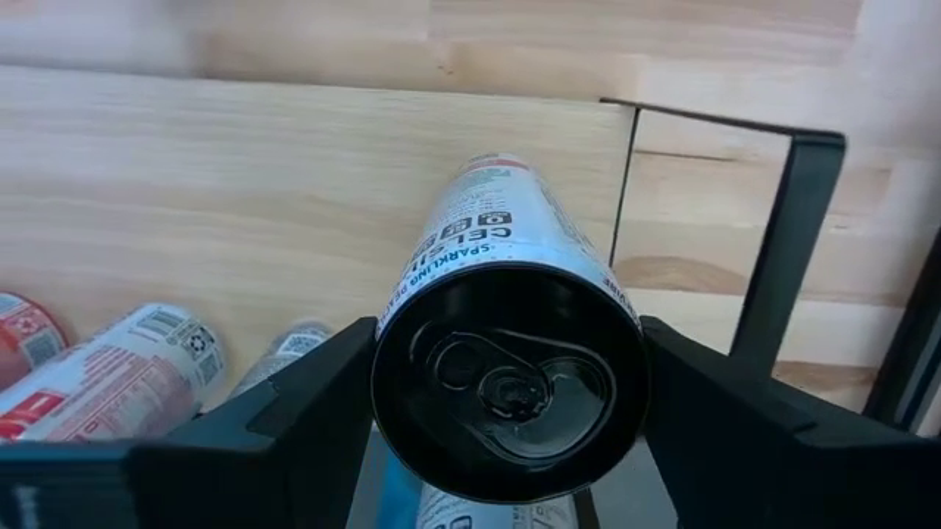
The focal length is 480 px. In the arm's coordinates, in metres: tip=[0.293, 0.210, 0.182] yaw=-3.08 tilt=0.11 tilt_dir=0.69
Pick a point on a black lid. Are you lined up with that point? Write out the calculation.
Black lid: at (506, 385)
Spot straight below the gripper: (510, 346)
Offset right in the image ≈ -0.001 m
Offset up in the image ≈ 0.004 m
Image right, in the arm's axes = (cos(yaw), sin(yaw)) = (cos(-3.08), sin(-3.08)) = (-0.998, -0.062)
Image up, in the arm's axes = (-sin(yaw), cos(yaw)) = (0.062, -0.998)
Move = offset right × image right + offset up × image up = -0.001 × (-0.998, -0.062) + 0.004 × (0.062, -0.998) = (0.001, -0.004) m
New position = tip + move = (0.293, 0.210) + (0.001, -0.004) = (0.294, 0.206) m
Distance to move = √(0.001² + (-0.004)²) = 0.004 m
Lined up (within 0.02 m)? 0.004 < 0.02, so yes
